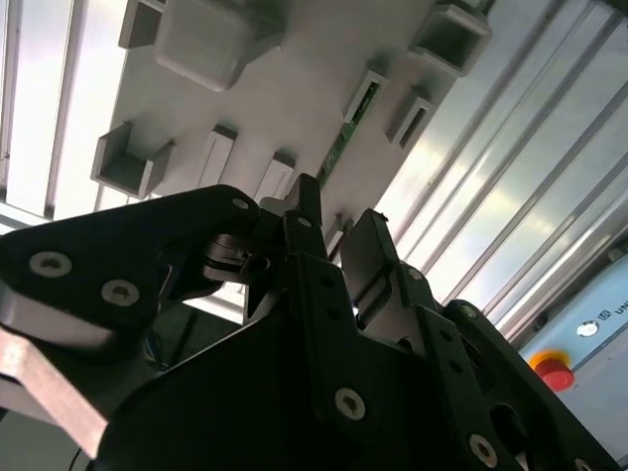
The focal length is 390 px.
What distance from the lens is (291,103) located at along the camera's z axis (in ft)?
0.898

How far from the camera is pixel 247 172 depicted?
30.0cm

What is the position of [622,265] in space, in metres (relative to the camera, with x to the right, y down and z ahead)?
(0.244, 0.023, 0.309)

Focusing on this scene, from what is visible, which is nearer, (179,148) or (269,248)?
(269,248)

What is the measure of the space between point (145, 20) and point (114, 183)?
108 mm

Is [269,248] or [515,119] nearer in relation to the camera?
[269,248]

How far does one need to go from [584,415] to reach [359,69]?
1.354 feet

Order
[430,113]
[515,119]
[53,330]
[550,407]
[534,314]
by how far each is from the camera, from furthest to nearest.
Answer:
[534,314] > [515,119] > [430,113] > [550,407] > [53,330]

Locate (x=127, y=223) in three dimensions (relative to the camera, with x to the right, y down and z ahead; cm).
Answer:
(-4.1, -0.3, 8.6)

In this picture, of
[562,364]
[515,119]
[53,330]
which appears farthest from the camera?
[562,364]

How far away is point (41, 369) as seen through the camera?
0.066m

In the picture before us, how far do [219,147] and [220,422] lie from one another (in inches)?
9.66

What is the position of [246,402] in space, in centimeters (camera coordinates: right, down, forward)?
(-1.1, 2.8, 6.6)

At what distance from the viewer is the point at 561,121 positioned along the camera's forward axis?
282mm

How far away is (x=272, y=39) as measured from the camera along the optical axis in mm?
222

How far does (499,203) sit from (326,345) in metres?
0.287

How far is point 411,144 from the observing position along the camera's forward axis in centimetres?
26.5

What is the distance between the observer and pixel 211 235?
0.346 ft

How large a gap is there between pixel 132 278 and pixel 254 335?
0.026m

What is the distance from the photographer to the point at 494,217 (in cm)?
32.3

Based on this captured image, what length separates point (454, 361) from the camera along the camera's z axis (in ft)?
0.284

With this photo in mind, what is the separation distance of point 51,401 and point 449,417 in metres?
0.070

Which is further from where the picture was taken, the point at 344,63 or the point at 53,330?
the point at 344,63
